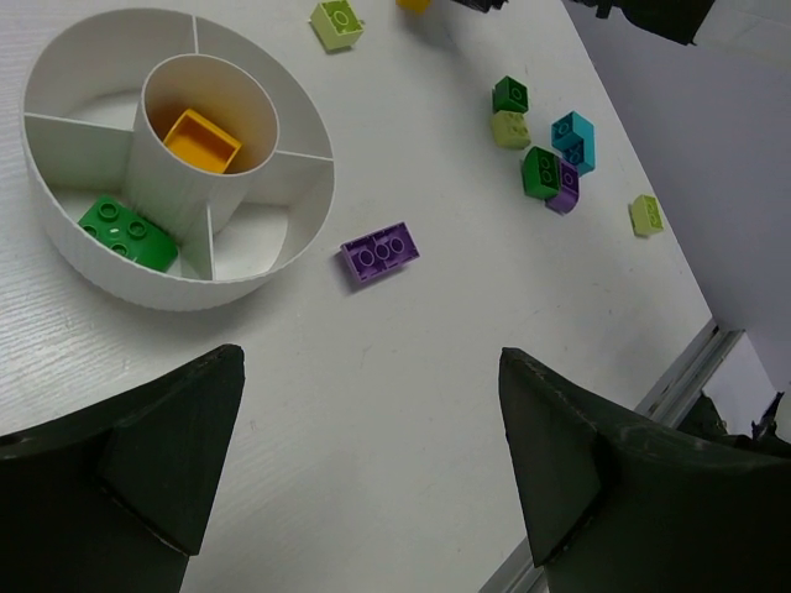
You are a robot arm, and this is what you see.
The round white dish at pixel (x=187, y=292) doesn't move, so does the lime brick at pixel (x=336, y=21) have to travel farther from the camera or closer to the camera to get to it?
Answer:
closer
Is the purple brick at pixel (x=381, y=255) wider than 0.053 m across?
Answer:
no
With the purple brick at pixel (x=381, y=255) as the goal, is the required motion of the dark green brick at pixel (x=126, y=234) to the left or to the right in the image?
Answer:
right
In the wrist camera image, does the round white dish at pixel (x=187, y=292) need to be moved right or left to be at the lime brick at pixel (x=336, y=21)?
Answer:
right
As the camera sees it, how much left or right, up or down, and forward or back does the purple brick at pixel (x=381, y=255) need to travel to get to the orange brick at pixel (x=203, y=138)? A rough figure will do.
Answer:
left by 0.09 m, up by 0.05 m, back by 0.13 m
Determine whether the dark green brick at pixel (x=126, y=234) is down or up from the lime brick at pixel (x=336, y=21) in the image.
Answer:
down
